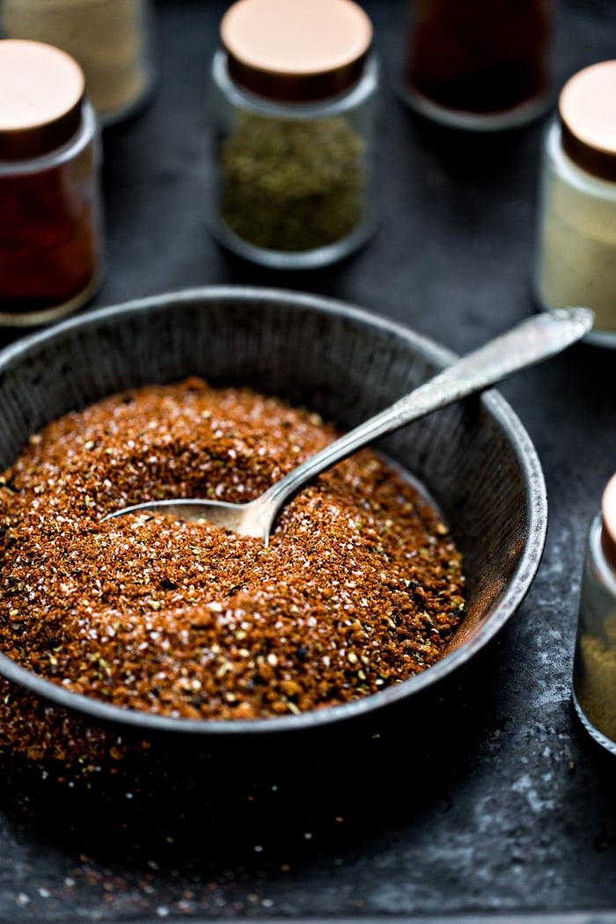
whether the clear glass jar body at (293, 172) is farther from the viewer than the silver spoon
yes

Which lies at a shorter distance from the camera: pixel (165, 180) or pixel (376, 460)?
Pixel (376, 460), by the look of it.

Could you tell me how far apart the silver spoon at (392, 419) and the clear glass jar body at (293, 172) really are?
107 mm or so.

Between pixel (376, 460) and pixel (165, 180), what's the distance?
141 mm or so.

At what distance from the camera does pixel (575, 139) appear?
490 mm from the camera.

